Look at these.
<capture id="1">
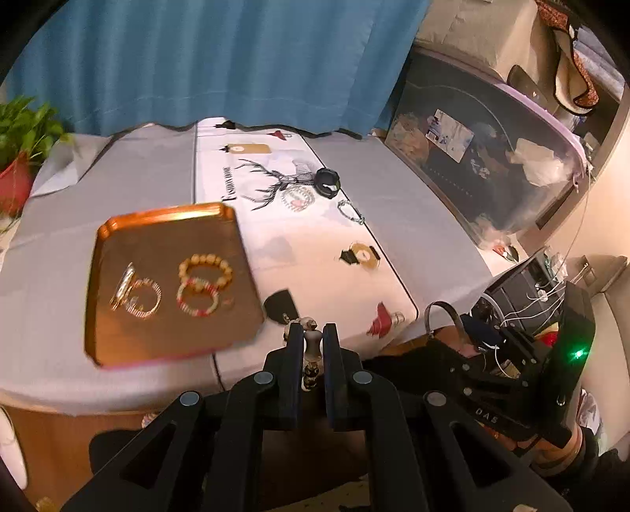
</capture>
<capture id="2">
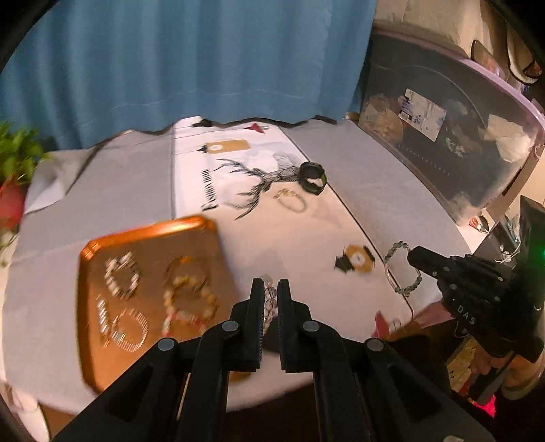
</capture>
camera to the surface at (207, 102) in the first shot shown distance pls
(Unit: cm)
About 53.6 cm.
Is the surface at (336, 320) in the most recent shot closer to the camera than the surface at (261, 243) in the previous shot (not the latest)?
Yes.
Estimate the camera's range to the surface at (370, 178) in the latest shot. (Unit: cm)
About 48.7 cm.
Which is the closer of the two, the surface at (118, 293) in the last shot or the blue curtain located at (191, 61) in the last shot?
The surface at (118, 293) in the last shot.
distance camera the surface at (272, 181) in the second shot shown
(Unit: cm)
About 42.7 cm.
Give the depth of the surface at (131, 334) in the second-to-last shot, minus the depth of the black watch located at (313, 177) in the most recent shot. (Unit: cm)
-17.4 cm.
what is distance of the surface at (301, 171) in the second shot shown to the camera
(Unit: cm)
About 41.7 cm.
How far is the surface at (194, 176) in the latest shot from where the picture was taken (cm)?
About 41.3 cm.
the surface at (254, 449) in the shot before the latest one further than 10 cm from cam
No.
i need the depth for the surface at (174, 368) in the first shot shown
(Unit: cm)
About 23.5 cm.
